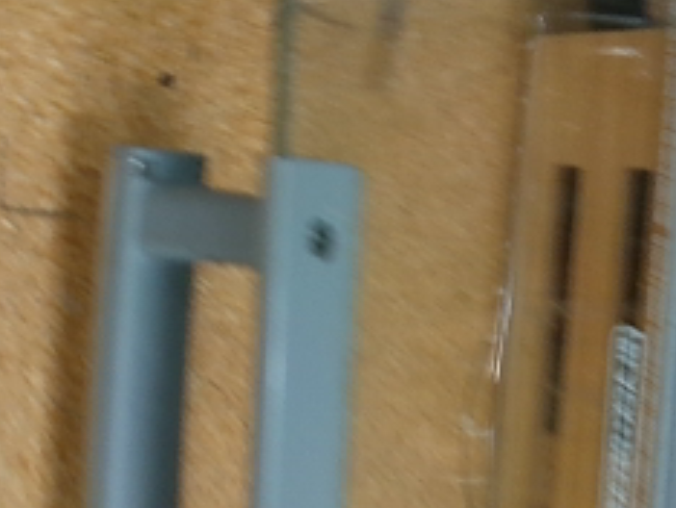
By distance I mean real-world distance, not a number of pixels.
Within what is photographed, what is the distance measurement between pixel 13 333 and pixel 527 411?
0.626 ft

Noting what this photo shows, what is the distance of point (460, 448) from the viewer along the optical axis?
0.31m

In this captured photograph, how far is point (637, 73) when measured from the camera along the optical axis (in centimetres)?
28.8

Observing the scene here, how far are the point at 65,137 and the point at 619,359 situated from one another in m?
0.16

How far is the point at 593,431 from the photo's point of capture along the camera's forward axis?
299mm

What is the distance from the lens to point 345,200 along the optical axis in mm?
162

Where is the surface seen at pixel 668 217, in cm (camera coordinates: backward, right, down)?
(-26.2, 9.6, -1.1)

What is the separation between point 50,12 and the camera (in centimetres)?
18.8

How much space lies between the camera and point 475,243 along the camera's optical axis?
304 millimetres

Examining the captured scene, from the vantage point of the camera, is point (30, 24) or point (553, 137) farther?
point (553, 137)

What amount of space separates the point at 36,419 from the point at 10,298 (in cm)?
2.8

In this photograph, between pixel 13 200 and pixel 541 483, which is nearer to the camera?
pixel 13 200

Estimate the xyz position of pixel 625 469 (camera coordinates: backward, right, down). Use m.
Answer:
(-0.261, 0.083, 0.062)

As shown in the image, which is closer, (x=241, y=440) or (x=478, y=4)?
(x=241, y=440)

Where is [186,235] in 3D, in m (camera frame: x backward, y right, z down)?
(-0.168, -0.029, -0.004)

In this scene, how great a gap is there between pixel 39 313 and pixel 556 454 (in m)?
0.19

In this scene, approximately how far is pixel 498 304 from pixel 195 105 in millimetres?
146

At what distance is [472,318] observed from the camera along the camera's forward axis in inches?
12.08

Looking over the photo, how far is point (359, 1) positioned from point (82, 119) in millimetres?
98

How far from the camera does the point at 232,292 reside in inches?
9.08

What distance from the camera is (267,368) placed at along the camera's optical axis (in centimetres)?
15.2

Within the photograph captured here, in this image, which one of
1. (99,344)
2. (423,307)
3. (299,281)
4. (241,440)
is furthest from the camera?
(423,307)

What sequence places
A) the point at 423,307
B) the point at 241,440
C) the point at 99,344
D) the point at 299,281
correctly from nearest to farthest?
1. the point at 299,281
2. the point at 99,344
3. the point at 241,440
4. the point at 423,307
